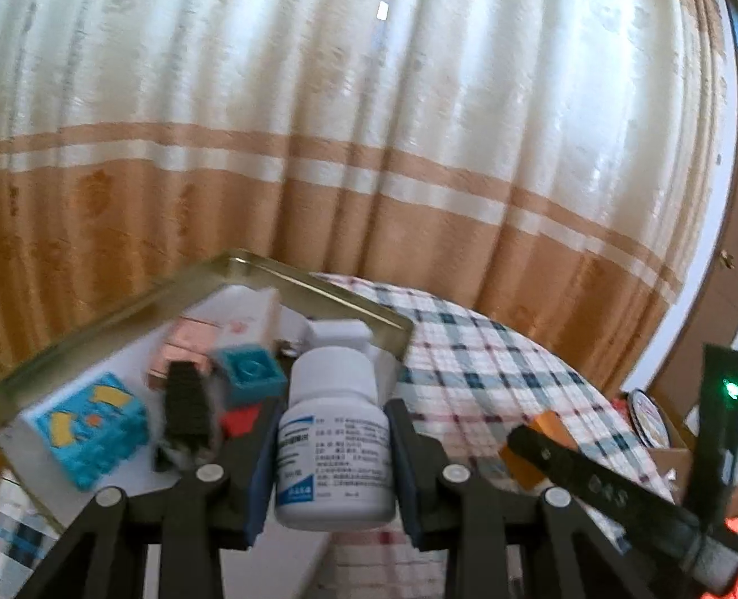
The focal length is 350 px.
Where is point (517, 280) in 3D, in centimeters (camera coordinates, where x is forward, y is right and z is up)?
(55.0, 25.3, 3.6)

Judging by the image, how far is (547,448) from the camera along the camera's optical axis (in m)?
0.163

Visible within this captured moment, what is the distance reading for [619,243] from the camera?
23.50 inches

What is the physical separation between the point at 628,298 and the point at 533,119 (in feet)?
1.383

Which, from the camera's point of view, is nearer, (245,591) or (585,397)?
(245,591)

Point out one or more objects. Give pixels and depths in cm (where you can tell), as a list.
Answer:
- pink box [184,347]: 22.3 cm
- blue-and-yellow box [88,432]: 12.3 cm
- clear-walled tray [365,311]
- teal block [252,373]: 20.4 cm
- white pill bottle [333,438]: 8.6 cm
- tablecloth [501,364]: 37.5 cm

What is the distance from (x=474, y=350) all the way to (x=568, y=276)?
1.215 feet

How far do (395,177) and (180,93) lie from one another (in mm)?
305

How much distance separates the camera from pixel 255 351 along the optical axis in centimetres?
21.3

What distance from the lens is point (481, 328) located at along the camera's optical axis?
43.1 cm

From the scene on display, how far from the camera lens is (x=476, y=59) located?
1.271ft

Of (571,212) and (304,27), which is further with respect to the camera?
(571,212)

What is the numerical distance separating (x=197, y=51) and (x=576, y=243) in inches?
27.41

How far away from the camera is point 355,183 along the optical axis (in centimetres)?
45.1

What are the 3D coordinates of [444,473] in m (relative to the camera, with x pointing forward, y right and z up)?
(0.075, 0.019, -0.042)

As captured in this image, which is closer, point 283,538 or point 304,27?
point 283,538

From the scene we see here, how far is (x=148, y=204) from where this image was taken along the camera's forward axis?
0.469 metres

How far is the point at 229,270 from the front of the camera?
32.7cm
